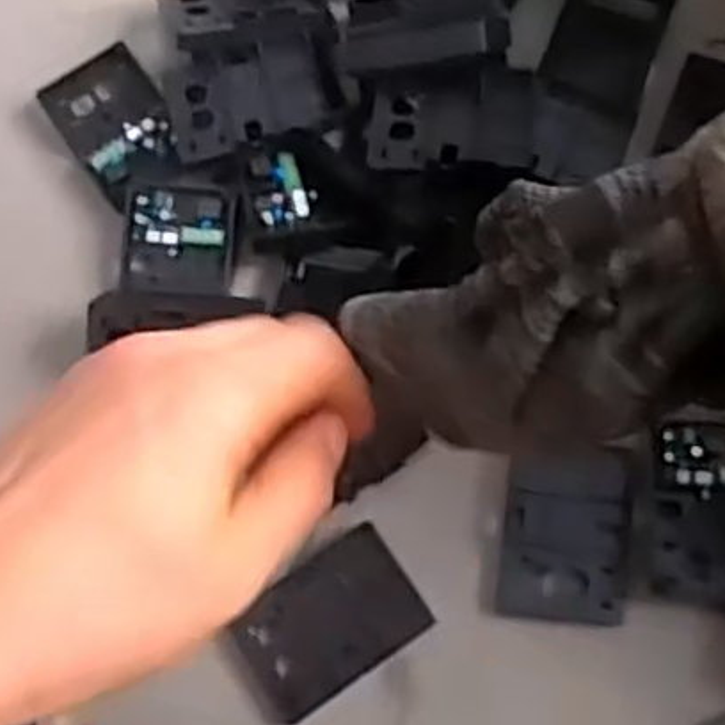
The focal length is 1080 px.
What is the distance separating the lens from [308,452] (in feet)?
1.056

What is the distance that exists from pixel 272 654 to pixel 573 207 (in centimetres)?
56.6

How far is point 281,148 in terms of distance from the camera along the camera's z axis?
32.76 inches

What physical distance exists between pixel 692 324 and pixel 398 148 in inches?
21.90

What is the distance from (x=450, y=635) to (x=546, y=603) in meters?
0.071

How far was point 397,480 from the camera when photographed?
2.592ft

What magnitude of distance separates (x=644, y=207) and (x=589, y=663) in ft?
1.863

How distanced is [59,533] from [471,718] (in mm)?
563

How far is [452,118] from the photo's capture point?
0.794m

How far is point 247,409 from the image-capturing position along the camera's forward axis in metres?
0.291

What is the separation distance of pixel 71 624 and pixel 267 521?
59 millimetres

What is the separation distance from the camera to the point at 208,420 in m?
0.284

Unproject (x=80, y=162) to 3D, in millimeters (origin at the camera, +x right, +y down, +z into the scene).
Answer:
(-225, -161, 863)

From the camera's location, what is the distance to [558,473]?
2.533 feet

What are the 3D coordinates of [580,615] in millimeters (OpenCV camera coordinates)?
(153, 175, 771)

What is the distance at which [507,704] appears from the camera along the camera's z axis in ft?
2.528

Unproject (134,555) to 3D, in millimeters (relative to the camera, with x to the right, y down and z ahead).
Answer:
(-56, 46, 271)

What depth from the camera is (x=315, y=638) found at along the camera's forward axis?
773 mm
